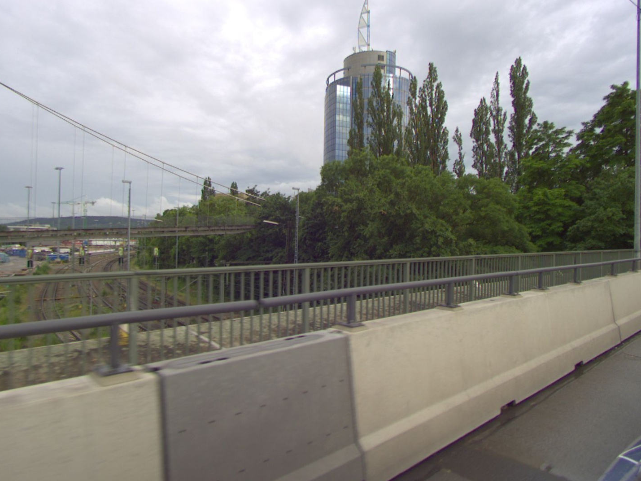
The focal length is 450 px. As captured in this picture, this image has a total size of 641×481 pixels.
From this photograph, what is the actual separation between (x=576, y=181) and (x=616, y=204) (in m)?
8.20

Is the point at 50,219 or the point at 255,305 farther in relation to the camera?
the point at 255,305

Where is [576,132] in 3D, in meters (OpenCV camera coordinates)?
(25.61, -10.49, 47.77)

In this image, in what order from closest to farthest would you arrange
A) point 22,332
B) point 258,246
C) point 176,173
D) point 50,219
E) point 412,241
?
1. point 412,241
2. point 22,332
3. point 50,219
4. point 176,173
5. point 258,246

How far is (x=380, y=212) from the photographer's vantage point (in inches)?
1305

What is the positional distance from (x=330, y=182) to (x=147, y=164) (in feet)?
70.6

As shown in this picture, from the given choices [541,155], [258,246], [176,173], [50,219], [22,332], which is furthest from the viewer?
[258,246]

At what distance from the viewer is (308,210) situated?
46.6 m

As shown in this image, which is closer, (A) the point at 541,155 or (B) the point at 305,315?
(B) the point at 305,315

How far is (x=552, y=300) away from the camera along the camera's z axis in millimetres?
5261

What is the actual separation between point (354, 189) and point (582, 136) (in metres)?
29.6

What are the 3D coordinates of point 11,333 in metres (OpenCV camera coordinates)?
(-28.06, 8.14, 37.96)

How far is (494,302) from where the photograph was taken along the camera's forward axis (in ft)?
30.9

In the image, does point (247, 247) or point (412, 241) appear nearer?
point (412, 241)

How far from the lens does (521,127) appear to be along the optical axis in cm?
7526

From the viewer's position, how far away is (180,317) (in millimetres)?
51029

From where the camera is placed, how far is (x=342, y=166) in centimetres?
4288

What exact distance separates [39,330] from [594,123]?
6313 centimetres

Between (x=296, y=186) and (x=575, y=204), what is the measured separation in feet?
89.8

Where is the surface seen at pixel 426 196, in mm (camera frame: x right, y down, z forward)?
(7588, -3049, 33058)

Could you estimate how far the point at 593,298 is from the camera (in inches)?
248

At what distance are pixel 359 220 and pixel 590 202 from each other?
20042 mm

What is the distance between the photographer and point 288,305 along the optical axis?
48.9 meters
